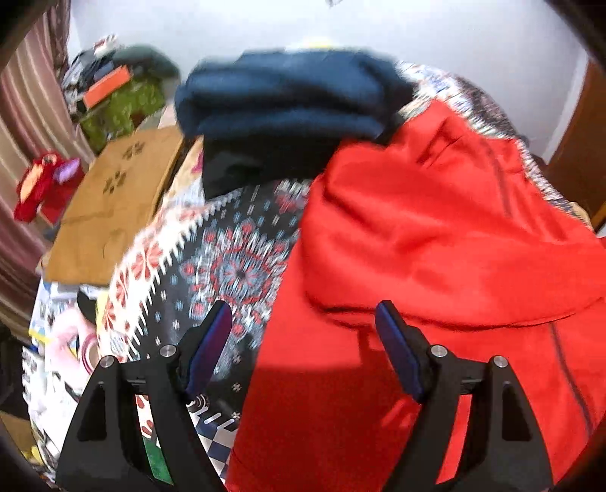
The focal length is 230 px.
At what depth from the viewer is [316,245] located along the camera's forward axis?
0.18 m

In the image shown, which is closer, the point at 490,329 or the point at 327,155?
the point at 490,329

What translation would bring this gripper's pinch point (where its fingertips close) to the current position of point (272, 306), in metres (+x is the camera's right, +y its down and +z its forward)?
(-0.023, 0.009, 0.035)

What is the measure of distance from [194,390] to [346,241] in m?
0.14

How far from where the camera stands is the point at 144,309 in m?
0.16

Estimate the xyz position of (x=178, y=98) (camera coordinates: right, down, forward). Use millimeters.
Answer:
(-132, -156, 182)

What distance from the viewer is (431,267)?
173 mm

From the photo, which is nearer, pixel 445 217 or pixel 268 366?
pixel 268 366

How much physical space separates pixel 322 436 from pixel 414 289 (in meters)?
0.12

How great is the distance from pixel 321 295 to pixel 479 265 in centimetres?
15.4

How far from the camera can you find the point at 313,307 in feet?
0.54

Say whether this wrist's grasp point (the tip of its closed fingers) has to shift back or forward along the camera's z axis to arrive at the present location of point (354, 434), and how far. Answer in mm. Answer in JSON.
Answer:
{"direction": "back", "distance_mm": 25}

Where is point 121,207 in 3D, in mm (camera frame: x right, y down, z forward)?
(-393, -83, 382)

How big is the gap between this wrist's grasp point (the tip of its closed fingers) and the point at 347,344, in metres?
0.04

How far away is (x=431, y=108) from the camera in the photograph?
0.23 m

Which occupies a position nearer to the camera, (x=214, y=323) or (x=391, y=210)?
(x=214, y=323)

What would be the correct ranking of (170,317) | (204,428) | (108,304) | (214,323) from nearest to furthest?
(214,323) < (204,428) < (170,317) < (108,304)

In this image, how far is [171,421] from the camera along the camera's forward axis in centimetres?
4.2

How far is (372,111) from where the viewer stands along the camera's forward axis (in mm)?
190

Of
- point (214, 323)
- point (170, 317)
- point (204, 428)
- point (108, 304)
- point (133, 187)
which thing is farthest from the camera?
point (133, 187)

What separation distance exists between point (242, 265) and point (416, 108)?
1.419 ft

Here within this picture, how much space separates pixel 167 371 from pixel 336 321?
0.12 m

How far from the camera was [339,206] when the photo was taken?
0.21 metres

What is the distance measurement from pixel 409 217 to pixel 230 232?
16.7cm

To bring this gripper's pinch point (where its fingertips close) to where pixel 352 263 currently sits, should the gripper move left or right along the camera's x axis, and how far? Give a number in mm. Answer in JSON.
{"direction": "right", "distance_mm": 35}

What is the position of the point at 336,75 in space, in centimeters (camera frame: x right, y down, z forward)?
(2.9, -15.4, 16.9)

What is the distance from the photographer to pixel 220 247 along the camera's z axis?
0.647ft
